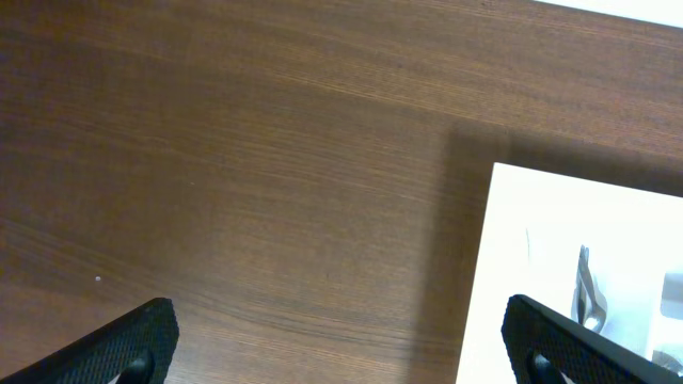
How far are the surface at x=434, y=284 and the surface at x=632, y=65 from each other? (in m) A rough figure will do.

It's about 0.34m.

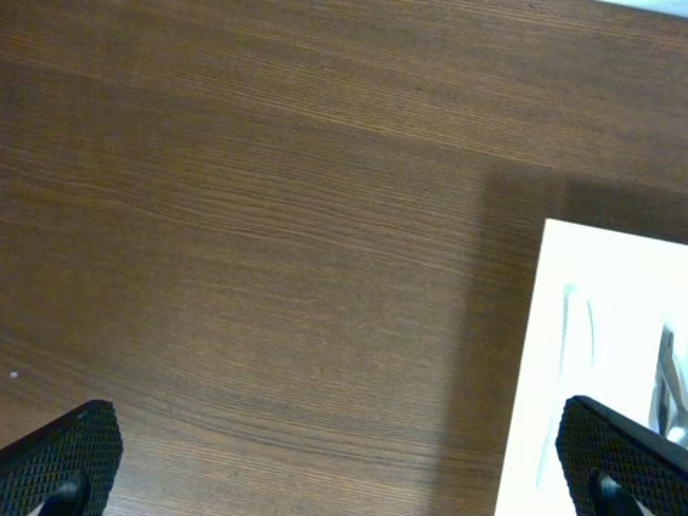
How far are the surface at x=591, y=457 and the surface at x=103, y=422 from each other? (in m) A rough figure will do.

It's about 0.09m.

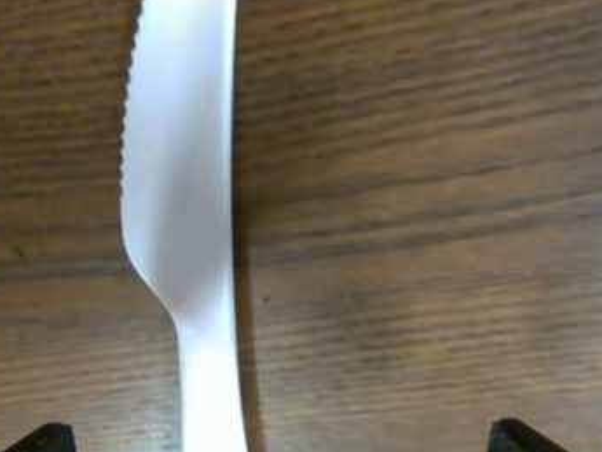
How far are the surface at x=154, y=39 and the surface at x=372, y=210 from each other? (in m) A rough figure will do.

It's about 0.05m.

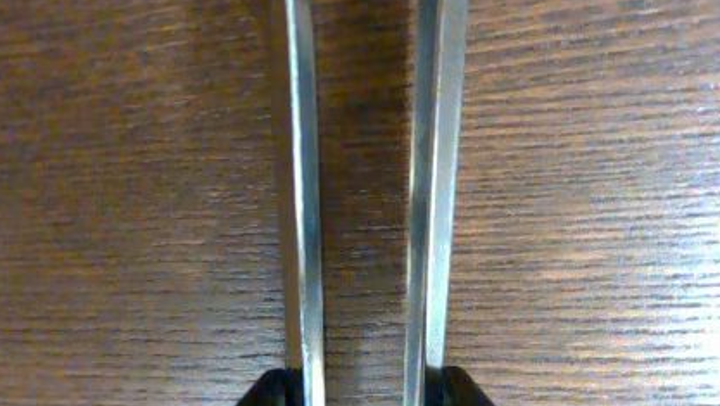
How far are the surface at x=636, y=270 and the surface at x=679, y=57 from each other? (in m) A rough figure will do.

It's about 0.03m.

